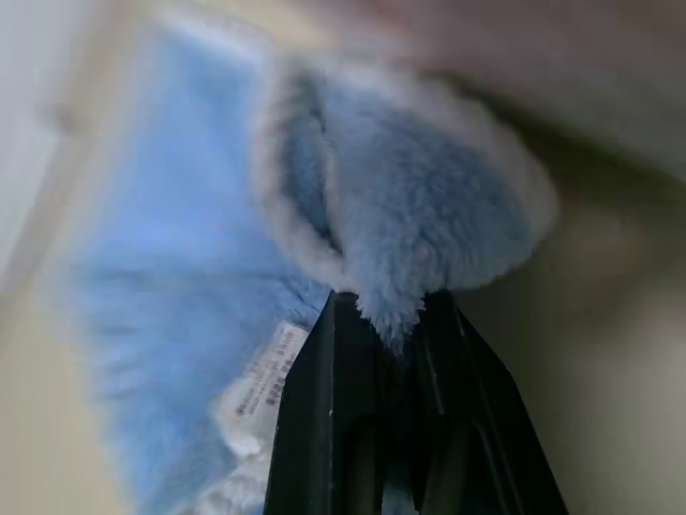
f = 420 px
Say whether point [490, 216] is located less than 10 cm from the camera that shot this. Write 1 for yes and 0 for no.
1
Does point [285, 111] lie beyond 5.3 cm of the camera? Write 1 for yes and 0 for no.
1
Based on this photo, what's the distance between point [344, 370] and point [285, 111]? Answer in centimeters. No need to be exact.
5 cm
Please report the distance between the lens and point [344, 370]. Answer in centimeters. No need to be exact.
6 cm
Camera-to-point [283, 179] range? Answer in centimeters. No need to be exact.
8 cm
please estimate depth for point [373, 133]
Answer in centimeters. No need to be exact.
8 cm
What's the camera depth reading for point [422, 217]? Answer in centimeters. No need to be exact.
7 cm
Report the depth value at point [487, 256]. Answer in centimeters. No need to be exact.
7 cm
